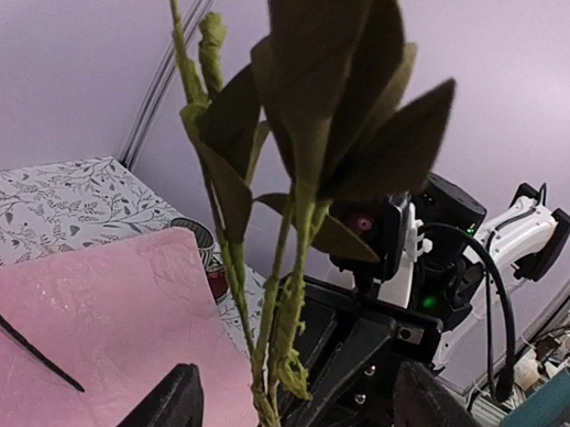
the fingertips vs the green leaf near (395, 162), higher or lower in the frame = lower
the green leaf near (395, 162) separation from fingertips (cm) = 7
